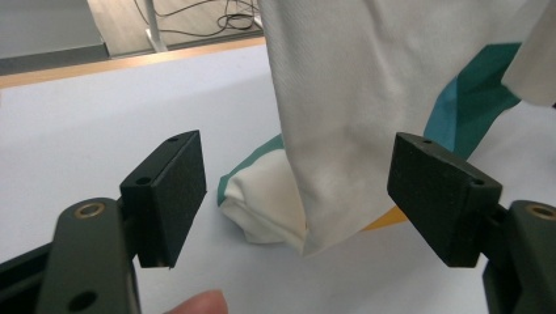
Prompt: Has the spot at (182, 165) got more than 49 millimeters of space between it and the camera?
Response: Yes.

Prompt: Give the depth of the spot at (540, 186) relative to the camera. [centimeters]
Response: 34.4 centimeters.

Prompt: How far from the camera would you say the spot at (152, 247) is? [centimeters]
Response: 7.7 centimeters.

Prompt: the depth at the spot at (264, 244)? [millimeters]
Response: 245 millimeters.

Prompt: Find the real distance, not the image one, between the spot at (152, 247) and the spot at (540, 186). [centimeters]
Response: 44.4 centimeters.

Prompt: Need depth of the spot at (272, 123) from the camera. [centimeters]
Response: 35.4 centimeters.

